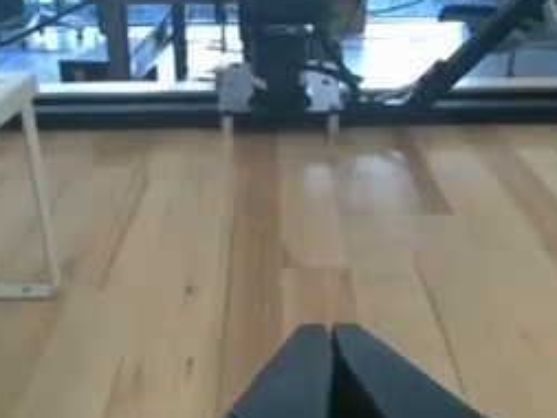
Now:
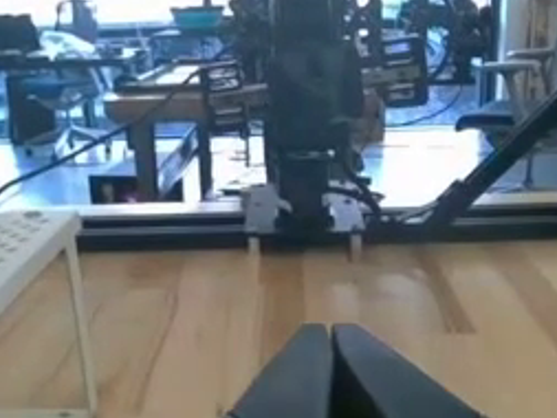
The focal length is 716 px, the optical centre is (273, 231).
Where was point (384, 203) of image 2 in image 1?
[363, 85]
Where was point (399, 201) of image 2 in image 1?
[378, 83]
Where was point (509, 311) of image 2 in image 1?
[487, 193]
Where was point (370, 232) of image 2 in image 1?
[348, 112]
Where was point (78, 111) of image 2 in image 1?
out of view
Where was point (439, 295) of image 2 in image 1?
[417, 177]
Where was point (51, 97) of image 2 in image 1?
out of view
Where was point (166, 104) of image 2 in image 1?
out of view
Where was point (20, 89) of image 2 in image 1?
out of view
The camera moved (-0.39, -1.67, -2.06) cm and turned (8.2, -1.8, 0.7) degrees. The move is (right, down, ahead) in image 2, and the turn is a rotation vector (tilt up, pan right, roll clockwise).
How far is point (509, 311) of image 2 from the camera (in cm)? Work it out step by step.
In image 1: (487, 193)
Lens distortion: small
Corrected for the turn = (487, 193) rotated by (-8.2, 1.8, -0.7) degrees = (512, 293)
Disparity in y = 293 − 311 = -18 px
Pixels from centre = 293 − 231 = 62 px
Depth = (focal length × move down − pixels from centre × move ahead) ÷ disparity = (716 × (-1.67) − 62 × (-2.06)) ÷ (-18) = (-1195.72 − (-127.72)) ÷ (-18) = -1068 ÷ (-18) = 59.3 cm
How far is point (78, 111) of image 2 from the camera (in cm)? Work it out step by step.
In image 1: out of view, so can't triangulate
Depth ≈ 389.5 cm
